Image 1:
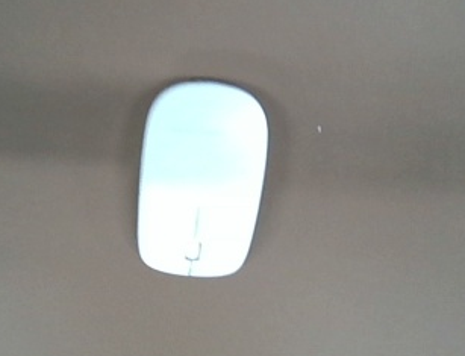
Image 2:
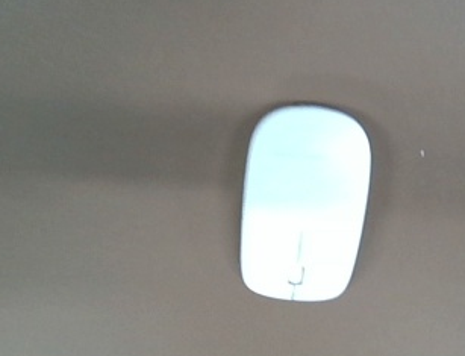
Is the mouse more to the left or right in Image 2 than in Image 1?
Right

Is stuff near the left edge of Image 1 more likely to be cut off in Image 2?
No

